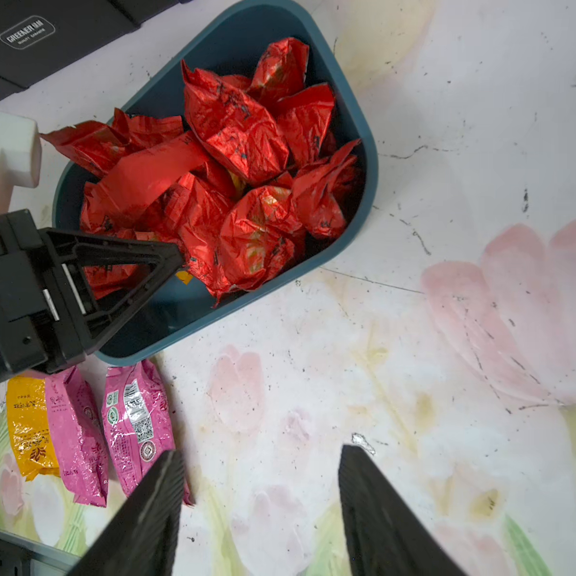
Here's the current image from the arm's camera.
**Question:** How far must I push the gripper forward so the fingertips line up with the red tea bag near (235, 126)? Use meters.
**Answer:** The red tea bag near (235, 126): 0.162 m.

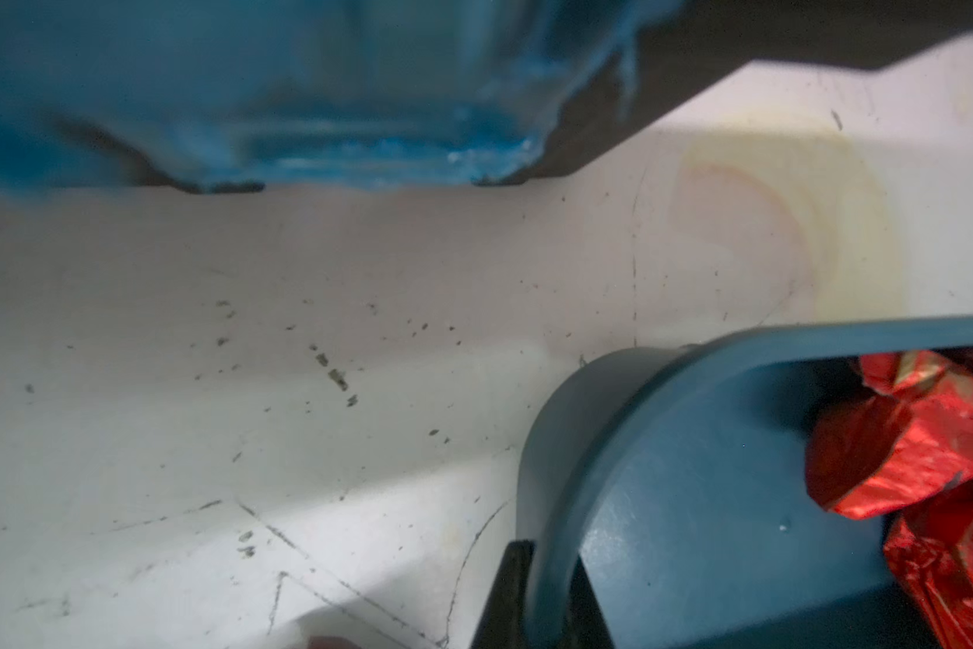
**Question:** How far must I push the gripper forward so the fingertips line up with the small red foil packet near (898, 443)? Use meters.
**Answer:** The small red foil packet near (898, 443): 0.029 m.

